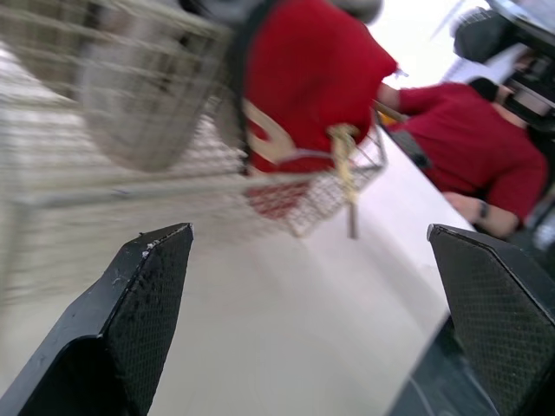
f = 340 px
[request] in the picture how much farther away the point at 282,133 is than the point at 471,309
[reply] 8.9 centimetres
